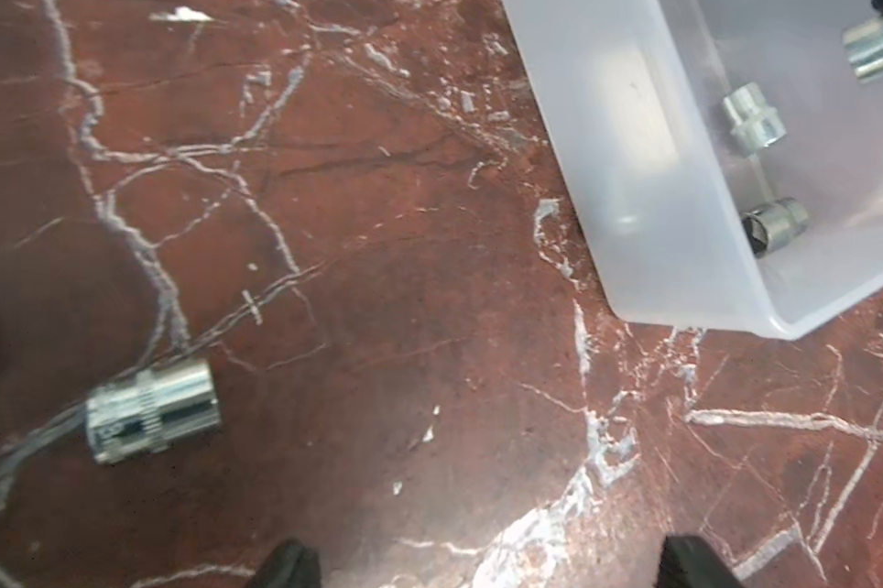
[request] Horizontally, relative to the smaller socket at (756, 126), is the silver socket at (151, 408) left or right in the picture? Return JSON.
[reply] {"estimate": "left"}
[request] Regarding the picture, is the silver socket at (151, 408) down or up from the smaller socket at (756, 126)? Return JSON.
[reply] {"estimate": "down"}
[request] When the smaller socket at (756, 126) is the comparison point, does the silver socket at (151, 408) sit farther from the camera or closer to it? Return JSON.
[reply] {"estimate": "closer"}
